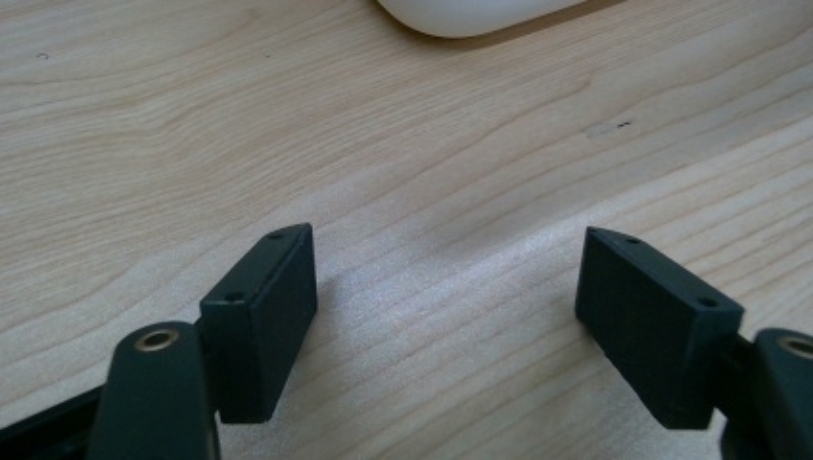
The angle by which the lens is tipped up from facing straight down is 29 degrees.
